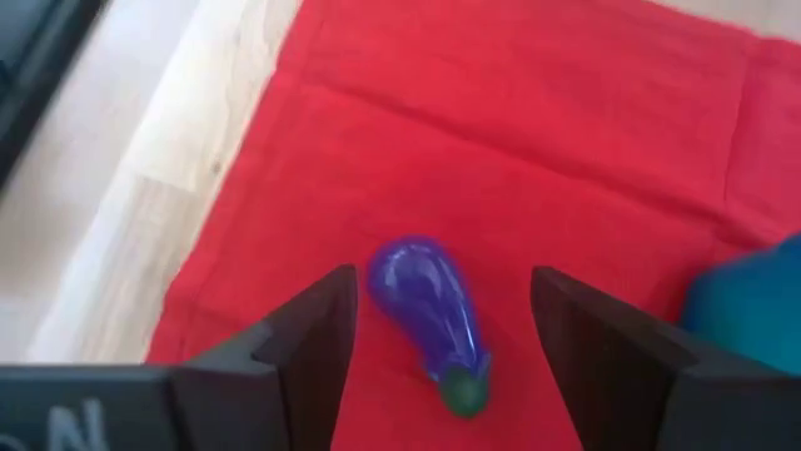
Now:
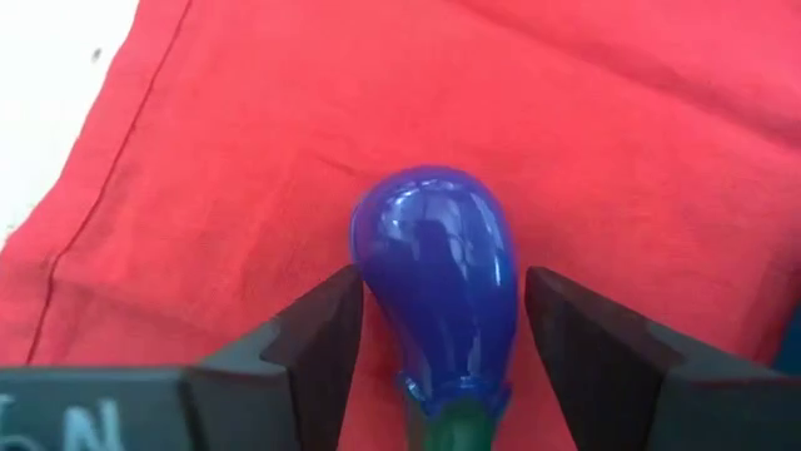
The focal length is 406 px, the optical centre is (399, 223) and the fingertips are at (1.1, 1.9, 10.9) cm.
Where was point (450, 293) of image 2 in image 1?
[432, 312]
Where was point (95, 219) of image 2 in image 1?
[218, 269]
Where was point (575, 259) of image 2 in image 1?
[519, 289]
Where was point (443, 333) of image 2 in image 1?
[432, 334]
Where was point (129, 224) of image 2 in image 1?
[239, 271]
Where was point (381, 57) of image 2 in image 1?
[392, 163]
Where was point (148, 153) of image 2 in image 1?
[248, 226]
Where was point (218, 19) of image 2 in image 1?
[291, 142]
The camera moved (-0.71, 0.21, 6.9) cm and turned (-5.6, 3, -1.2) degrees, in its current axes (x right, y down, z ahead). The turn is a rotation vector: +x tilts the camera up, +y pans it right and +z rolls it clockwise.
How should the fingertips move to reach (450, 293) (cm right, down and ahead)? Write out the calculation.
Match in image 1: (432, 312)
Lens distortion: small
With the camera's turn undone = (432, 312) rotated by (5.6, -3, 1.2) degrees = (409, 271)
Shift in x = 409 − 450 = -41 px
Pixels from centre = 409 − 399 = 10 px
Depth = (focal length × move right − pixels from centre × move ahead) ÷ shift = (406 × (-0.71) − 10 × 6.9) ÷ (-41) = (-288.26 − 69) ÷ (-41) = -357.26 ÷ (-41) = 8.7 cm
Right of the camera = (x − centre x) × depth ÷ focal length = (450 − 399) × 8.7 ÷ 406 = 1.1 cm
Down from the camera = (y − centre y) × depth ÷ focal length = (293 − 223) × 8.7 ÷ 406 = 1.5 cm
From the fingertips = (right, down, depth) − fingertips = (1.1, 1.5, 8.7) − (1.1, 1.9, 10.9) = (0.0, -0.4, -2.2) cm
Between the fingers? maybe
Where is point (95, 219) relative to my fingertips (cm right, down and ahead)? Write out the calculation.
Match in image 1: (218, 269)
Lens distortion: small
With the camera's turn undone = (218, 269) rotated by (5.6, -3, 1.2) degrees = (193, 226)
Shift in x = 193 − 95 = 98 px
Pixels from centre = 193 − 399 = -206 px
Depth = (focal length × move right − pixels from centre × move ahead) ÷ shift = (406 × (-0.71) − (-206) × 6.9) ÷ 98 = (-288.26 − (-1421.4)) ÷ 98 = 1133.14 ÷ 98 = 11.6 cm
Right of the camera = (x − centre x) × depth ÷ focal length = (95 − 399) × 11.6 ÷ 406 = -8.7 cm
Down from the camera = (y − centre y) × depth ÷ focal length = (219 − 223) × 11.6 ÷ 406 = -0.1 cm
From the fingertips = (right, down, depth) − fingertips = (-8.7, -0.1, 11.6) − (1.1, 1.9, 10.9) = (-9.8, -2.0, 0.7) cm
Between the fingers? no
